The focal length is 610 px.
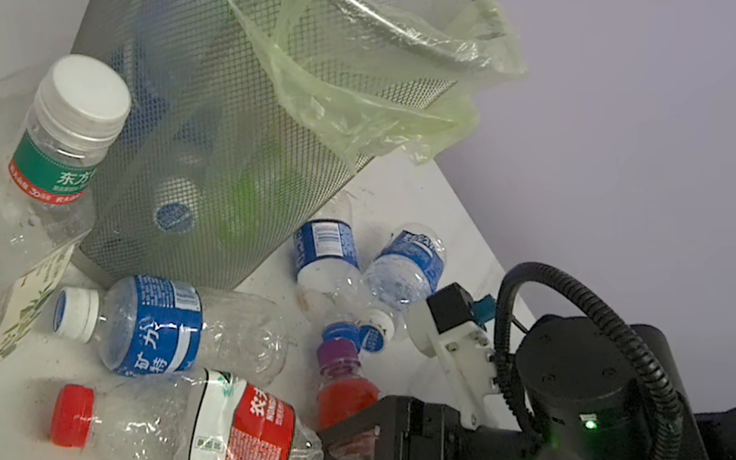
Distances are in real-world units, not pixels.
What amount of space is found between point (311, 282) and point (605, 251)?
466 mm

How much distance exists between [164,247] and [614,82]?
67.3 centimetres

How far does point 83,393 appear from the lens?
1.140 feet

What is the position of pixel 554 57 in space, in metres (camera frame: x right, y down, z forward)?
(0.251, -0.231, 0.922)

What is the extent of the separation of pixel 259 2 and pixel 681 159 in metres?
0.682

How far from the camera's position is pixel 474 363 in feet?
1.479

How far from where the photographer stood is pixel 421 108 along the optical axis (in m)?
0.335

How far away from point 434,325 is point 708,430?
0.506 ft

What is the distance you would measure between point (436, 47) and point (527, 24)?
2.277ft

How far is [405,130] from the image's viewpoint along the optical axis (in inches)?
13.62

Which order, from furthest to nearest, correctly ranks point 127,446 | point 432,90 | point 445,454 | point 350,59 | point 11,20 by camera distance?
1. point 11,20
2. point 445,454
3. point 127,446
4. point 432,90
5. point 350,59

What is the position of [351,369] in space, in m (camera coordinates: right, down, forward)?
(-0.019, 0.103, 0.532)

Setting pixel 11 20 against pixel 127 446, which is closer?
pixel 127 446

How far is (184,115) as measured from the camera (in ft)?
1.110

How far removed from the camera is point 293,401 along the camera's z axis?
511 millimetres

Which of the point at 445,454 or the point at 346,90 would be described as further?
the point at 445,454

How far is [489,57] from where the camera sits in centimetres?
32.8

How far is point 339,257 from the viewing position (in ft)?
1.858

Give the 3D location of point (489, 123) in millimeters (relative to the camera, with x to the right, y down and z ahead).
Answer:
(173, -155, 985)

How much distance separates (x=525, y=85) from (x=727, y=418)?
0.621 m

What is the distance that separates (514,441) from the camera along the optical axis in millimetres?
414

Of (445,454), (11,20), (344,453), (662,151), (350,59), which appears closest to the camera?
(350,59)

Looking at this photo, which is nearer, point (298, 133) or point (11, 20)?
point (298, 133)
